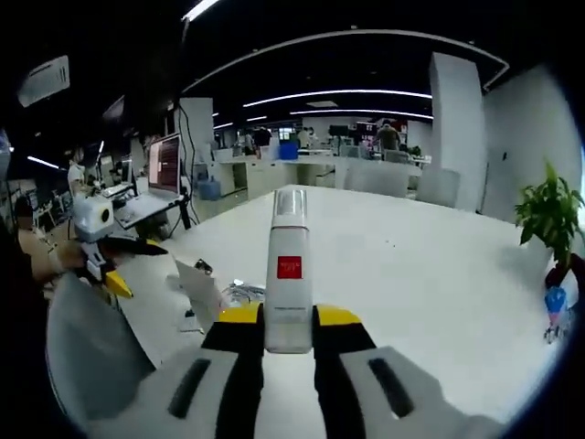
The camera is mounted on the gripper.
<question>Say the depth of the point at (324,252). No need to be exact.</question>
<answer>51 cm</answer>
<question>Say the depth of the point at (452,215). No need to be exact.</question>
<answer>69 cm</answer>
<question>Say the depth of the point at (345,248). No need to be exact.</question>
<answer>52 cm</answer>
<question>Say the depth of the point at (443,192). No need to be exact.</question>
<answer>132 cm</answer>
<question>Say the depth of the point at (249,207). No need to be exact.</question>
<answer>88 cm</answer>
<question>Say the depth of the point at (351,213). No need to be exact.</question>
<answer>76 cm</answer>
